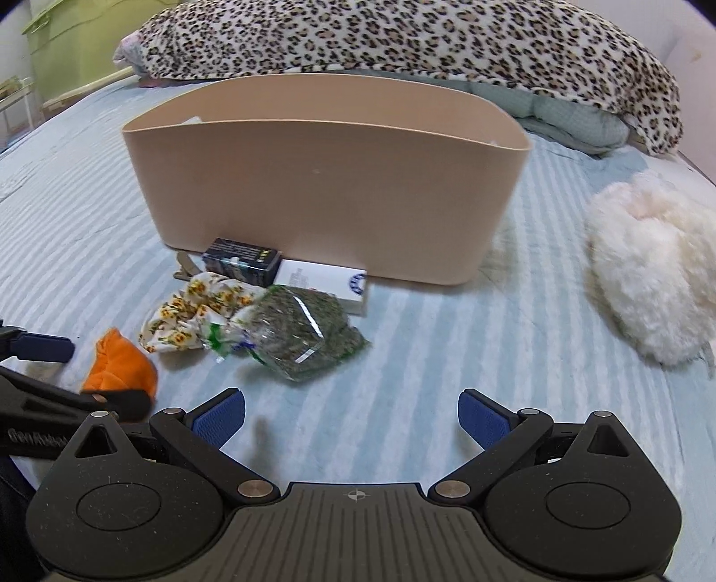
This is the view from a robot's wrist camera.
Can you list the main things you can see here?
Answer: There is a large bin, two small boxes, a clear bag of something dried, a floral fabric item, an orange object, a fluffy white item, bedding and robot grippers.
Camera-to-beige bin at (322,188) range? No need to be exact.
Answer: 7 inches.
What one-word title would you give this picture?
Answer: Bedtop
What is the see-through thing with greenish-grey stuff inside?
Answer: It is a clear plastic bag filled with what looks like dried, crumbled plant material.
